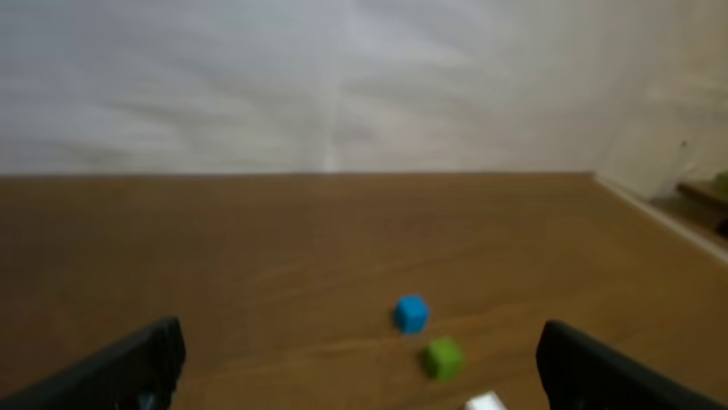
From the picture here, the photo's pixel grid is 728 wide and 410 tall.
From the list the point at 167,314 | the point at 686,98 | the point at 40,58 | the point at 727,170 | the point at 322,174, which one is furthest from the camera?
the point at 727,170

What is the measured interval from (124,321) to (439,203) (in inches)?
20.39

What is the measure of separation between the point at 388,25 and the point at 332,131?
7.85 inches

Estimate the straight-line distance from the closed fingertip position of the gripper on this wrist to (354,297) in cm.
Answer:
34.0

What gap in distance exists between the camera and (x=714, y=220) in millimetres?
1023

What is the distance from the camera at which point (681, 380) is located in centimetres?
40.4

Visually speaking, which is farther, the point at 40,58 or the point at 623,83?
the point at 623,83

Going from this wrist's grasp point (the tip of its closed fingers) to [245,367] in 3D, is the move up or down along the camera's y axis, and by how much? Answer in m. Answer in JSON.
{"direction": "down", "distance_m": 0.108}

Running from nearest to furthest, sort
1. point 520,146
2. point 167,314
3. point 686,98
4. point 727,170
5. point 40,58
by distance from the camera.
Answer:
point 167,314, point 40,58, point 520,146, point 686,98, point 727,170

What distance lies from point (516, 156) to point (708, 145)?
0.815m

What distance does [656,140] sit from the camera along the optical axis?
1.077 meters

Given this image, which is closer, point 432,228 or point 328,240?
point 328,240

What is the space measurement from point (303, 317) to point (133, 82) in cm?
40.8

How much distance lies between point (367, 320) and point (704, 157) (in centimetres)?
143.0

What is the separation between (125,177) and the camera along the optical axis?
56.6 cm

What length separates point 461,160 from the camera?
2.696 feet

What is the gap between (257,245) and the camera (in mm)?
481

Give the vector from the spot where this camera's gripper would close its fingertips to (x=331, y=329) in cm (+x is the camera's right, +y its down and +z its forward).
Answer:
(-2.5, 9.2, 28.5)

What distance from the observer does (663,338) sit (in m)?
0.461

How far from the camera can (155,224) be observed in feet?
1.568

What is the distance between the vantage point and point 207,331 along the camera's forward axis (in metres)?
0.351

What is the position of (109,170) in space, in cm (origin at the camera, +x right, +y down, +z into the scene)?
(-37.8, -5.5, 56.2)

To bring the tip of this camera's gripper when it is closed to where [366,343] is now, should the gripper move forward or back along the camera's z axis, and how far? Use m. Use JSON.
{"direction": "forward", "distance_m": 0.278}

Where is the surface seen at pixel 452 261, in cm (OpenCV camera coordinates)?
(13.8, 8.0, 52.9)

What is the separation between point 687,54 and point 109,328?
131.5cm

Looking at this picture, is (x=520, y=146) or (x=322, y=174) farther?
(x=520, y=146)

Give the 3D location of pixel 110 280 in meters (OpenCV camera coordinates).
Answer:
(-0.257, 0.078, 0.383)
